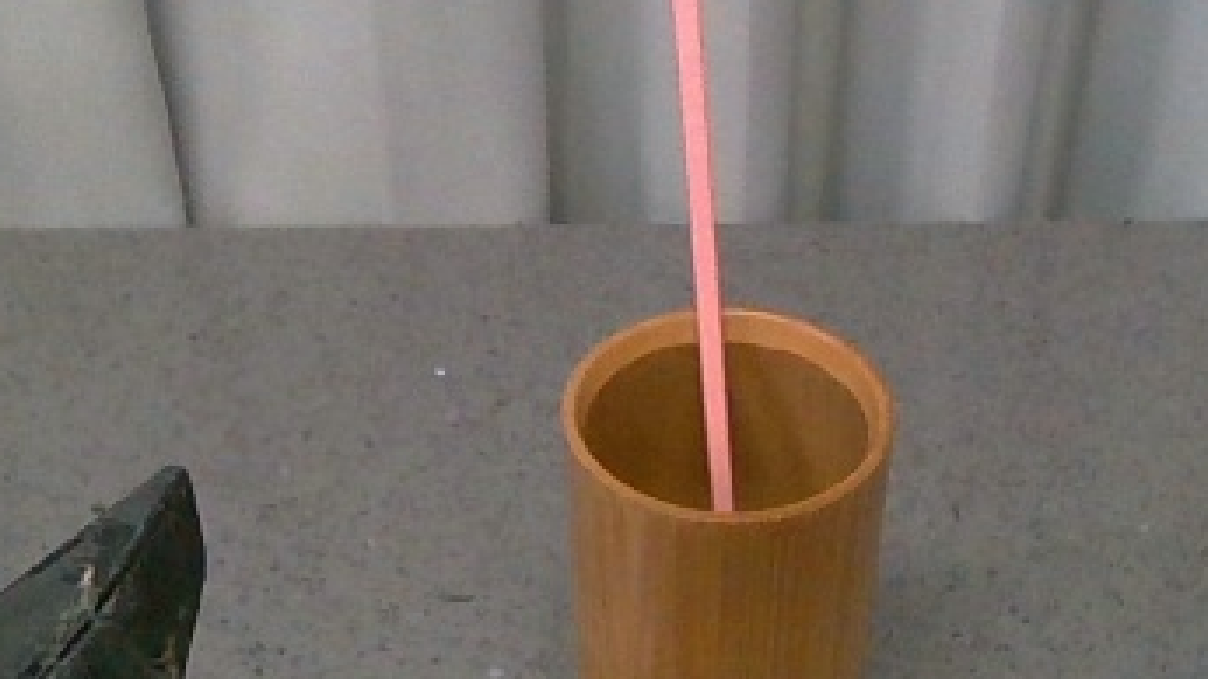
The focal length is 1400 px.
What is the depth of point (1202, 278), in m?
0.635
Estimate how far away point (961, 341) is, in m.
0.594
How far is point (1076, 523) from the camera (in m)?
0.499
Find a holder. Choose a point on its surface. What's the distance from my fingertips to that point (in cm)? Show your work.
Where the fingertips would meet: pixel (745, 506), depth ≈ 10.0 cm
Holder: pixel (723, 596), depth ≈ 33.0 cm
Ahead = object depth − fingertip depth = 33.0 − 10.0 = 23.0 cm
Right of the fingertips ≈ 1.3 cm
Down from the fingertips ≈ 7.3 cm
Straight-line distance = √(ahead² + right² + down²) = √(23.0² + 1.3² + 7.3²) = 24.2 cm
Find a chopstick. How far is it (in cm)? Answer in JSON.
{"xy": [702, 215], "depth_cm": 37.7}
